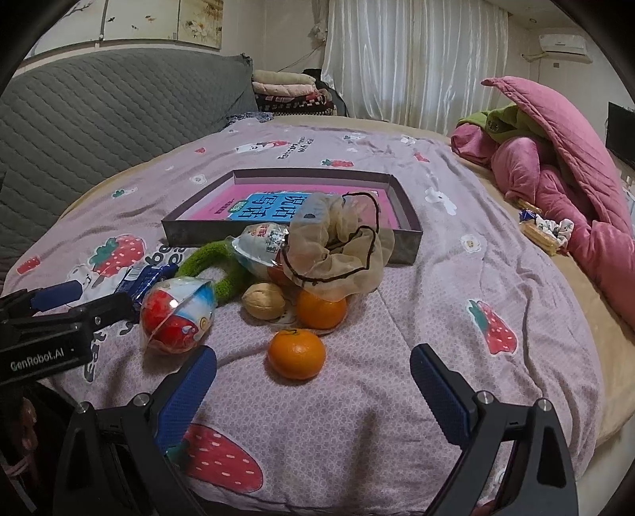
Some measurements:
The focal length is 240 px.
### Do you think point (219, 434) or point (235, 112) is closer to the camera?
point (219, 434)

### camera distance: point (416, 118) less than point (451, 354)?
No.

### Find the depth of point (333, 278). I need it in centimetres. Digits only.
16.6

### Tell me the distance between the camera and point (165, 99). I need it in centimetres. Digits only.
70.1

### what is distance between point (235, 112) and point (333, 278)
I need it in centimetres. Digits only.
164.8

### Point (485, 380) is less than 30 cm from camera, true?
Yes.

